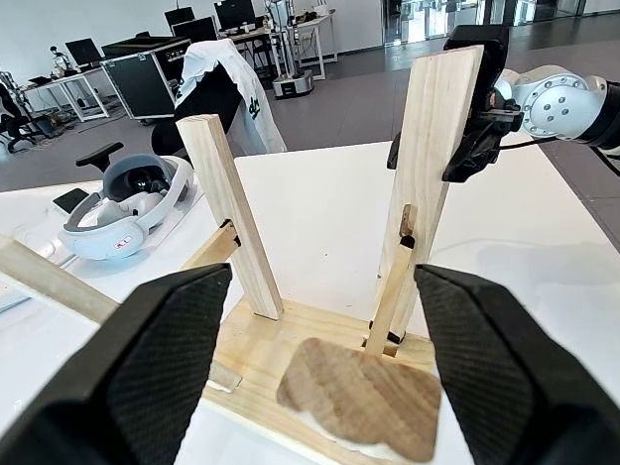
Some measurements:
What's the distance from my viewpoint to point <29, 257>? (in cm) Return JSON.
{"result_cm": 15.9}
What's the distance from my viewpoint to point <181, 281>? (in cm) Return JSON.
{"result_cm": 7.5}
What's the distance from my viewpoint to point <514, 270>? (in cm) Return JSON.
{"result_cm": 35.9}
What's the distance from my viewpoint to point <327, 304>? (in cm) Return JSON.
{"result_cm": 37.7}
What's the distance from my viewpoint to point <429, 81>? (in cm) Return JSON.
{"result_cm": 19.2}
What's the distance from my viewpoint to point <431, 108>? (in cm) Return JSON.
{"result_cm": 19.7}
